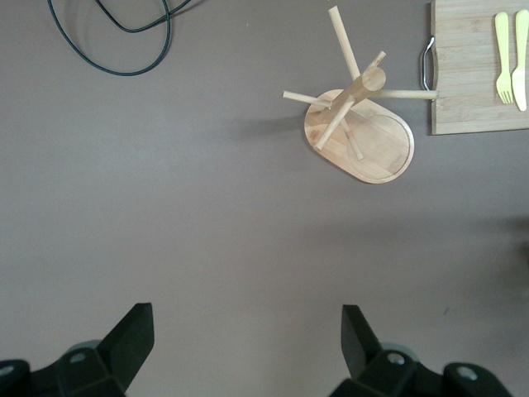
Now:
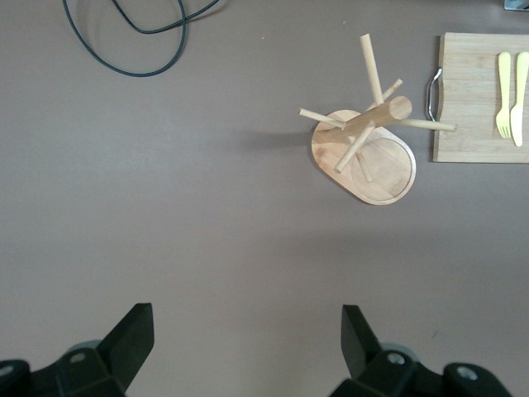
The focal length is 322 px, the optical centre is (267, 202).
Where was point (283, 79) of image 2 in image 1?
[271, 64]
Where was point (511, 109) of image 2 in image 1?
[512, 72]
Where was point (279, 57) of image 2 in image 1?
[265, 42]
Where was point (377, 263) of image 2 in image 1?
[381, 242]
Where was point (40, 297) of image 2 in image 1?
[57, 295]
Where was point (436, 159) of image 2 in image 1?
[435, 131]
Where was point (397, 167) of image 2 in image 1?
[394, 143]
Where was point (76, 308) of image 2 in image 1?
[91, 303]
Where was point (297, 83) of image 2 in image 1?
[286, 67]
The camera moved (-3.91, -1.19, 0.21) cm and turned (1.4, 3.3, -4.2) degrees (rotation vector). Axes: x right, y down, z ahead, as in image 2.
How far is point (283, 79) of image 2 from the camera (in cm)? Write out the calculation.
In image 1: (271, 64)
Lens distortion: small
With the camera's turn undone = (271, 64) rotated by (-1.4, -3.3, 4.2) degrees = (262, 73)
Shift in x = 262 − 283 = -21 px
Pixels from centre = 262 − 267 = -5 px
Depth = (focal length × move right − pixels from centre × move ahead) ÷ shift = (322 × (-3.91) − (-5) × 0.21) ÷ (-21) = (-1259.02 − (-1.05)) ÷ (-21) = -1257.97 ÷ (-21) = 59.9 cm
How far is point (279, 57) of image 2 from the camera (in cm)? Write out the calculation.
In image 1: (265, 42)
Lens distortion: small
With the camera's turn undone = (265, 42) rotated by (-1.4, -3.3, 4.2) degrees = (258, 51)
Shift in x = 258 − 279 = -21 px
Pixels from centre = 258 − 267 = -9 px
Depth = (focal length × move right − pixels from centre × move ahead) ÷ shift = (322 × (-3.91) − (-9) × 0.21) ÷ (-21) = (-1259.02 − (-1.89)) ÷ (-21) = -1257.13 ÷ (-21) = 59.9 cm
